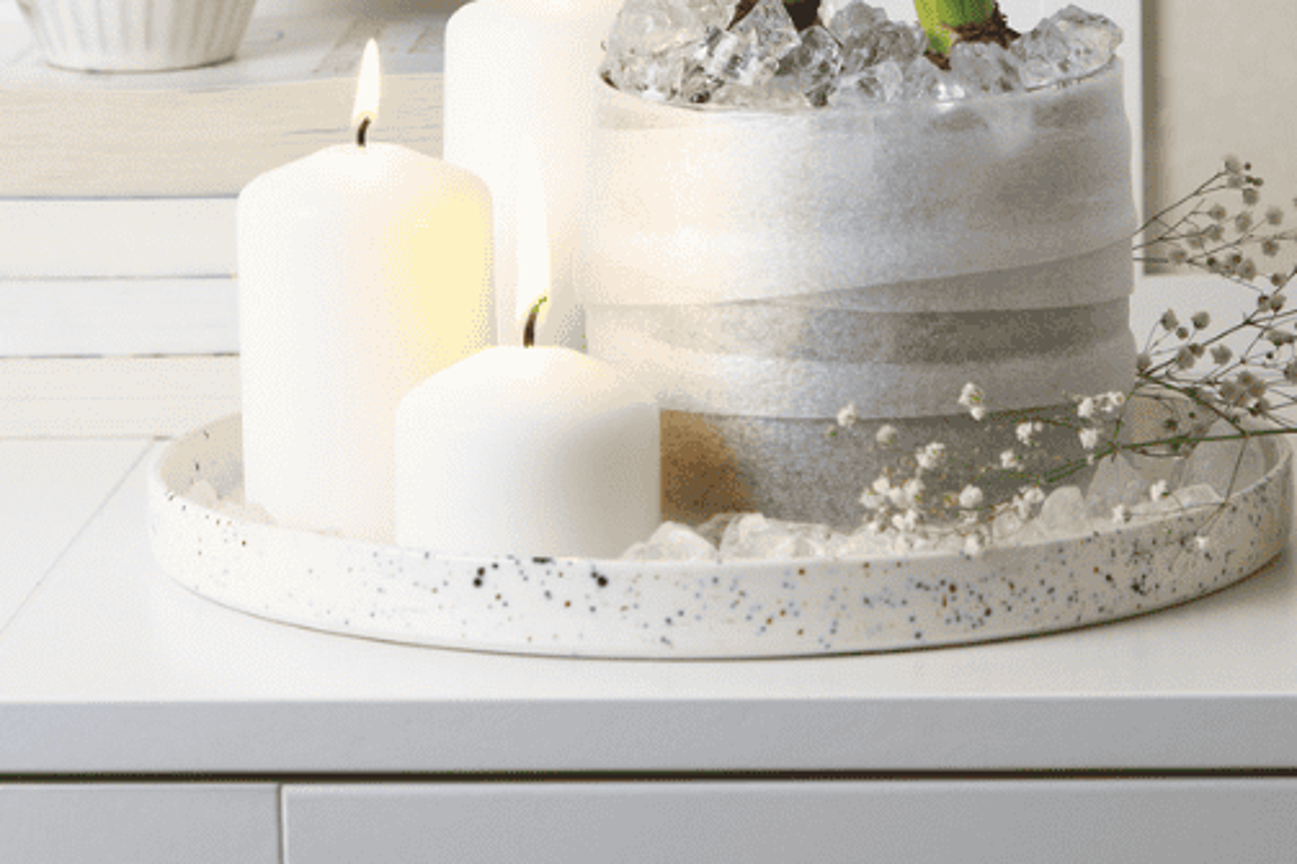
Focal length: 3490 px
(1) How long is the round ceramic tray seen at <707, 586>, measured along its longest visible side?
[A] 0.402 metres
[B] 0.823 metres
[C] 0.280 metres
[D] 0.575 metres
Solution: C
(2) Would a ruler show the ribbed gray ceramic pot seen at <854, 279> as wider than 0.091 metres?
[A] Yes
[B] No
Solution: A
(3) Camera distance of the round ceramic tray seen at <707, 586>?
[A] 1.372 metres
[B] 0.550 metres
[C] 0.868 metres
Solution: C
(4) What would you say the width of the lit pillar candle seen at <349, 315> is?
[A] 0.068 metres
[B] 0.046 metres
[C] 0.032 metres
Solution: A
